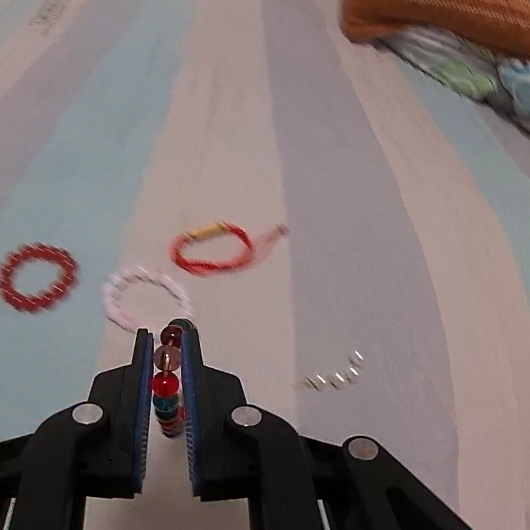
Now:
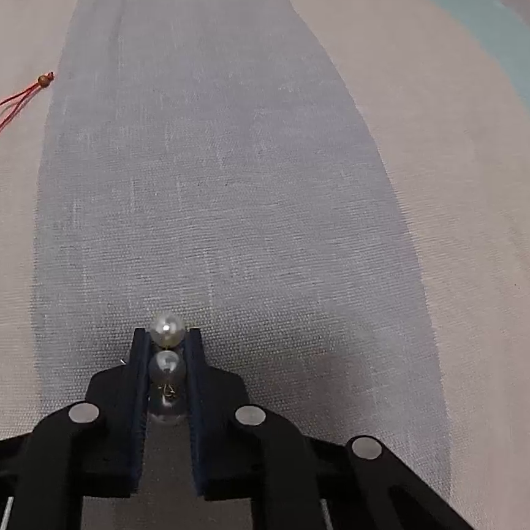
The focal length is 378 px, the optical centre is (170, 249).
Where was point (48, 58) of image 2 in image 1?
[275, 210]
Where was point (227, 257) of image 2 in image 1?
[375, 340]
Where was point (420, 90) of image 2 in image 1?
[462, 263]
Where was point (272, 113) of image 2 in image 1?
[393, 274]
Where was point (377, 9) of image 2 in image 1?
[447, 203]
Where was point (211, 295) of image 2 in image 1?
[369, 355]
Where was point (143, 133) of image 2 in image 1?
[338, 277]
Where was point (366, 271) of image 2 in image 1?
[426, 352]
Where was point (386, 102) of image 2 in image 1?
[444, 271]
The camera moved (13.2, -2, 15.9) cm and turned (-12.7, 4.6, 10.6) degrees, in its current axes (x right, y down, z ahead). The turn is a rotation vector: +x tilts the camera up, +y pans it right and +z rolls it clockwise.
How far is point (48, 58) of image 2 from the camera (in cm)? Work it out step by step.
Match in image 1: (275, 210)
Lens distortion: too large to triangulate
Depth by eye ≈ 19.1 cm
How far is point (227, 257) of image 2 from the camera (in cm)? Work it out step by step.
Match in image 1: (375, 340)
Lens distortion: too large to triangulate
Depth by eye ≈ 13.4 cm
